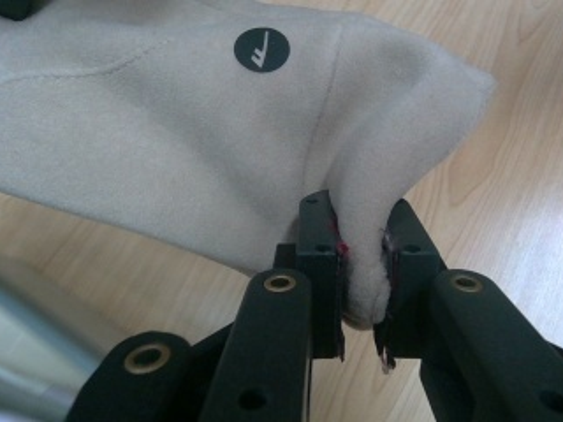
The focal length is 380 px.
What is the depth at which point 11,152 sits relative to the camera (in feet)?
0.450

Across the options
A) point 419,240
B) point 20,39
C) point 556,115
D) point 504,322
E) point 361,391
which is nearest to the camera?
point 504,322

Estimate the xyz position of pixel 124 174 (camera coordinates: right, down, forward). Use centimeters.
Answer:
(-5.2, -1.2, 13.1)

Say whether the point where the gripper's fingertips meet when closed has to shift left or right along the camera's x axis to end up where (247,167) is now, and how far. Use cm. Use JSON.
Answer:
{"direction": "left", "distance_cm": 3.1}

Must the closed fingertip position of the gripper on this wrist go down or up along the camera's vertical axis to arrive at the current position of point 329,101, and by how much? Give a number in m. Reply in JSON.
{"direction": "up", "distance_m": 0.043}

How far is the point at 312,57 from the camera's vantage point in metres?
0.128

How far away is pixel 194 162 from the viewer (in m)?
0.132

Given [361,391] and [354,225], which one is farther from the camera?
[361,391]

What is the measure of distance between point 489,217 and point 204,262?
167 mm

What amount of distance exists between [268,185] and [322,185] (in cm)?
2.0

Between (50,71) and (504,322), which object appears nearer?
(504,322)

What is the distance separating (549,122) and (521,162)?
33 millimetres

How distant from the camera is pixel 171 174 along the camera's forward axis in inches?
5.14

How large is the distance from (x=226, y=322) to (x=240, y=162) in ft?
0.392

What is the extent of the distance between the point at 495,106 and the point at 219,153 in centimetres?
18.5

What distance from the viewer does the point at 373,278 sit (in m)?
0.084

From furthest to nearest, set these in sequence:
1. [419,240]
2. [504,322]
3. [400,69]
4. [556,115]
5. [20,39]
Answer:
[556,115] → [20,39] → [400,69] → [419,240] → [504,322]

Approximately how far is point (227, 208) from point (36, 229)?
0.695 feet

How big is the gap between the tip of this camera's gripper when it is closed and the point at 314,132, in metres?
0.037

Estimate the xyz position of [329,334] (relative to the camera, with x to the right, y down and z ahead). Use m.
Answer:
(0.010, 0.026, 0.078)

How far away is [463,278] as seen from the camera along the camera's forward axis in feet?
0.231

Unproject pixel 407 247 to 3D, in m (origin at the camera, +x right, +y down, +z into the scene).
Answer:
(0.026, 0.007, 0.077)

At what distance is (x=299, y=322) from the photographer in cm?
6.1

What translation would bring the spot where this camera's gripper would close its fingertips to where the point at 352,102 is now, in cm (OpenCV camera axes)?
(0.2, -4.1, 0.8)

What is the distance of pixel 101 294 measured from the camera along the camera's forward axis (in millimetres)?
245

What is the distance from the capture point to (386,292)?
0.081 m

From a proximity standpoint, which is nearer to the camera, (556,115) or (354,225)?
(354,225)
